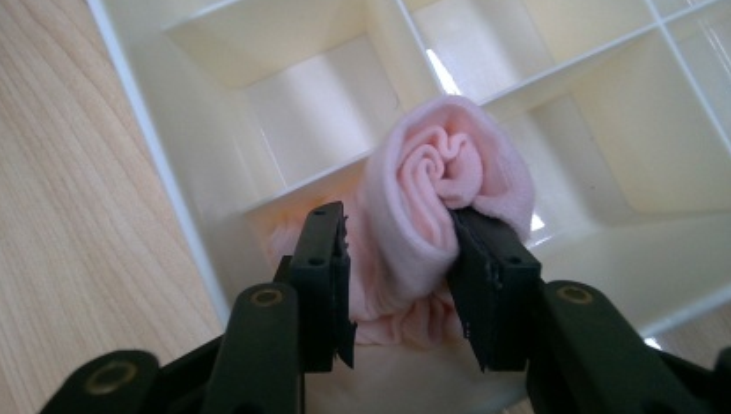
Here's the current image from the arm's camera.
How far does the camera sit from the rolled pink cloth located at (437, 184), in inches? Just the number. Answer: 3.5
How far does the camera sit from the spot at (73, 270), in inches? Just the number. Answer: 6.0
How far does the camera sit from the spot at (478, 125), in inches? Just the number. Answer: 3.6
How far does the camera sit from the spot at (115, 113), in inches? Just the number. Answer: 6.2
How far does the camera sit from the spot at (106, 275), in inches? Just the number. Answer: 6.0
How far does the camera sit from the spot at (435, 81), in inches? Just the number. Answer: 4.3
